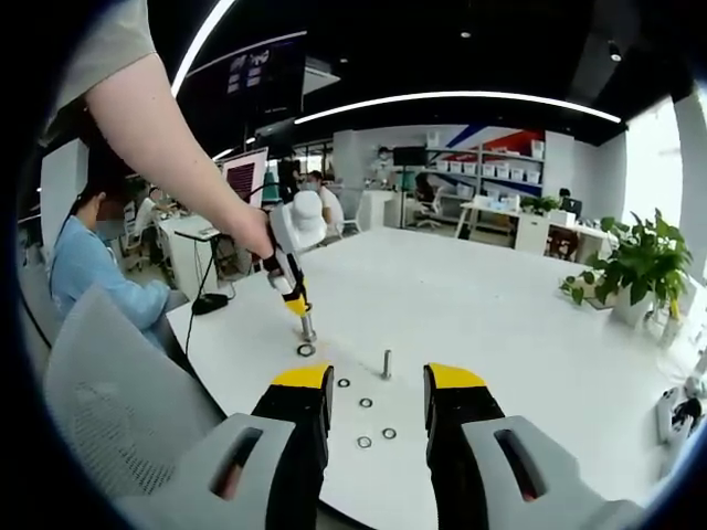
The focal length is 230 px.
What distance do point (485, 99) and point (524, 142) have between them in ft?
4.313

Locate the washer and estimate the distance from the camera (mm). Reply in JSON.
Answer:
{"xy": [307, 350], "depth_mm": 397}

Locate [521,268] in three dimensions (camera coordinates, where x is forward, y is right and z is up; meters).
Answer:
(0.781, 0.588, -0.024)

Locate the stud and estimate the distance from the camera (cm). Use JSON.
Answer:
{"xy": [308, 328], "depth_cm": 41.4}

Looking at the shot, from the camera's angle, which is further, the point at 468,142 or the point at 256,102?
the point at 468,142

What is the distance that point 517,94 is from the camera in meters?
2.697

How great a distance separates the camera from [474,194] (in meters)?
4.829

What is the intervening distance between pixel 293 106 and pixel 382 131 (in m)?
5.877

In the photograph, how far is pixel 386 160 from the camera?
508.2 cm

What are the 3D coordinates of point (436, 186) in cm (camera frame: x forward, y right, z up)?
(533.2, 158.7, 187.1)

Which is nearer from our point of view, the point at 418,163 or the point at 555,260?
the point at 555,260

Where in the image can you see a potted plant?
[641,265]

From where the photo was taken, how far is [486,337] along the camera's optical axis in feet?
1.401

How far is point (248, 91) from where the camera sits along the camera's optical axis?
1.884ft

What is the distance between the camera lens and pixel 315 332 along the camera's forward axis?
42.6cm

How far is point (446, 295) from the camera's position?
599 millimetres

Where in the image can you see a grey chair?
(99, 375)

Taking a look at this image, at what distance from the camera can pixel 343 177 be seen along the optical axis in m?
6.116

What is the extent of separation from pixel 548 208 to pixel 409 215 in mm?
2680

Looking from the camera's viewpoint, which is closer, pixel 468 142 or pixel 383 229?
pixel 383 229

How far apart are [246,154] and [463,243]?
3.445 feet
